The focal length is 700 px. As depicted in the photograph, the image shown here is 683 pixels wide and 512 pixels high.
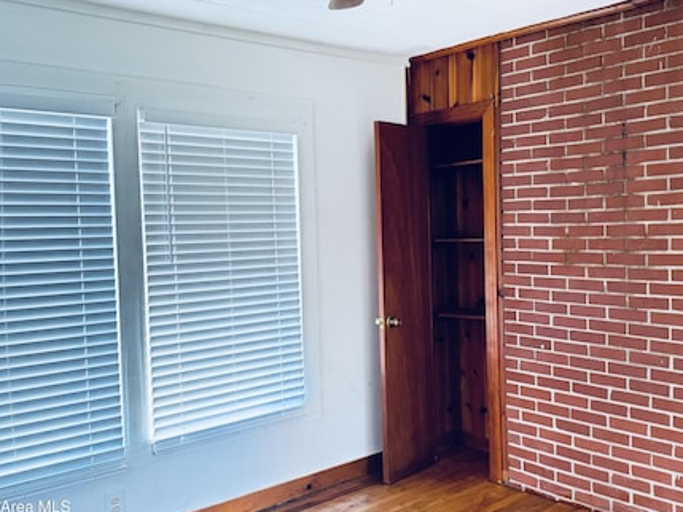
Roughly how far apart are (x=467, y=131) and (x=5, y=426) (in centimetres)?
292

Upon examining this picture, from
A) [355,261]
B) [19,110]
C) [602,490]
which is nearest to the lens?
[19,110]

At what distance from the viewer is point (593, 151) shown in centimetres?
321

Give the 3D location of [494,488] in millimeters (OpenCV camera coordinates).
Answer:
(800, 1219, 3673)

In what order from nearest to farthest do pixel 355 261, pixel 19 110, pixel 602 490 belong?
pixel 19 110 < pixel 602 490 < pixel 355 261

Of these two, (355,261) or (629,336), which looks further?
(355,261)

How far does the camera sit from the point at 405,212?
3.87 meters

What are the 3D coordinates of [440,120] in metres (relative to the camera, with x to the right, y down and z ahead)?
(0.56, -0.77, 3.93)

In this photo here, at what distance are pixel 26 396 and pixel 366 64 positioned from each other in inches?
93.5

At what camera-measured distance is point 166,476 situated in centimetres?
321

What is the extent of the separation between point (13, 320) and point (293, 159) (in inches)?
59.2

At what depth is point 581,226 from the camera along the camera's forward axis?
10.7 feet

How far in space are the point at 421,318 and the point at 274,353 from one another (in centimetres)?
91

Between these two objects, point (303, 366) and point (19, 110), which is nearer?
point (19, 110)

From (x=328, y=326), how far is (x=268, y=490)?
2.87 feet

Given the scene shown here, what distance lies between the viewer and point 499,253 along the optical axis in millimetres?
3638

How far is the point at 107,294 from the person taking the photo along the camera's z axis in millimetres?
3020

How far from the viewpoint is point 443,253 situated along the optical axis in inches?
171

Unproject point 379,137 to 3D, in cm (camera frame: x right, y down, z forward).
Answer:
(20, -63, 375)

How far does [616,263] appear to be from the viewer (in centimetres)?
315

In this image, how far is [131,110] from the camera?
307 centimetres

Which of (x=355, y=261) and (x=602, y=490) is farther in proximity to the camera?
(x=355, y=261)

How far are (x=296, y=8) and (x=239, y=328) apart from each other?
4.93 feet
